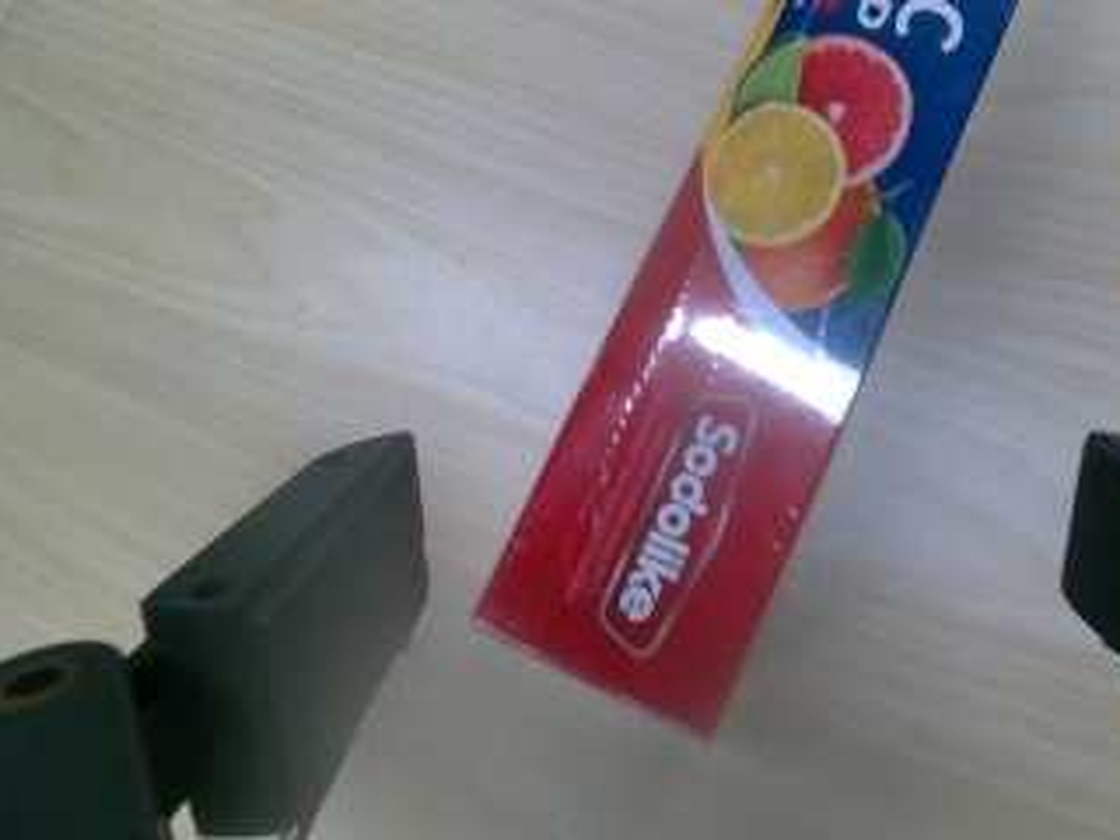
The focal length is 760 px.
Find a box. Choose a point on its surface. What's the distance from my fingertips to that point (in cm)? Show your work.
Where the fingertips would meet: pixel (734, 463), depth ≈ 11.2 cm
Box: pixel (656, 533), depth ≈ 14.6 cm
Forward = object depth − fingertip depth = 14.6 − 11.2 = 3.4 cm
Right of the fingertips ≈ -1.2 cm
Down from the fingertips ≈ 1.5 cm
Straight-line distance = √(forward² + right² + down²) = √(3.4² + (-1.2)² + 1.5²) = 3.9 cm
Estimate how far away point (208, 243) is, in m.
0.23
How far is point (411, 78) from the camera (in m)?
0.23
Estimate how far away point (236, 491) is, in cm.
21.4
